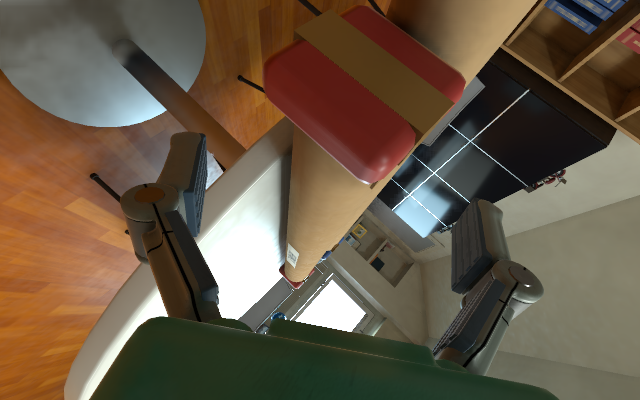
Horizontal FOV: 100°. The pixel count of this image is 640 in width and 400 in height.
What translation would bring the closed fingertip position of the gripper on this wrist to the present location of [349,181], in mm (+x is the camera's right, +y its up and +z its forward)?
(8, 4, 21)

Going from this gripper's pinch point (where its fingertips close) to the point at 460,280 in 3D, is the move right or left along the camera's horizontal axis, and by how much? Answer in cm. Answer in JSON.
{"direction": "right", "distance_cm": 4.5}

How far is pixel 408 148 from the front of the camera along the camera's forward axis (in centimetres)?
11.0

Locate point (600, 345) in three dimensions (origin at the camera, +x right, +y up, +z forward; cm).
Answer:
(199.1, -103.3, 190.7)

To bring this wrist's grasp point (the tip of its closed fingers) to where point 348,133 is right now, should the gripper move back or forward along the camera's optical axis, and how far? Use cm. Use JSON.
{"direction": "back", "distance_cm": 2.3}

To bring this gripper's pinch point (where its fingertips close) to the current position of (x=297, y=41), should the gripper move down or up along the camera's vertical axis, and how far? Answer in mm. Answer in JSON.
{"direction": "up", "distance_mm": 64}

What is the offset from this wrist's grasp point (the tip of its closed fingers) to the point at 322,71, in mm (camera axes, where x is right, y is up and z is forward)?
(-7, 47, -16)

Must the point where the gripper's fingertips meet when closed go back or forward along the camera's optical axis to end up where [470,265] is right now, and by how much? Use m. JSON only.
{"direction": "back", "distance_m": 0.029}

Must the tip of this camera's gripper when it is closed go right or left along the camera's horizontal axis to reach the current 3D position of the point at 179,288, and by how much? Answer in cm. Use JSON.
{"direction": "left", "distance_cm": 4.2}

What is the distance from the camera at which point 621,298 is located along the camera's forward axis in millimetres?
1804

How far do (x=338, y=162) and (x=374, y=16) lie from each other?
7.4 centimetres

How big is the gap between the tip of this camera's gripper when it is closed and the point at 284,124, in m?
0.10

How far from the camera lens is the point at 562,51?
1.51 m

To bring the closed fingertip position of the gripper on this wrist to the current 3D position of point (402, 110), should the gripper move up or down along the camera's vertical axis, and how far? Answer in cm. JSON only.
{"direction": "up", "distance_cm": 3.0}

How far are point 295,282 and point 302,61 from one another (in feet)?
2.09

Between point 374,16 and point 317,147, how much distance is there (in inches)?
2.68

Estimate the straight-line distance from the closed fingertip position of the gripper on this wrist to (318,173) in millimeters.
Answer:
28

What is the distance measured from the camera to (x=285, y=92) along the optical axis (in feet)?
0.37

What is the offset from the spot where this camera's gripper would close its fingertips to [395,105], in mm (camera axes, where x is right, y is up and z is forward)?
(22, 32, -18)

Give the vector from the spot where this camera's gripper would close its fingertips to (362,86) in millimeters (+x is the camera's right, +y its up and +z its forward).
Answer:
(9, 41, -16)
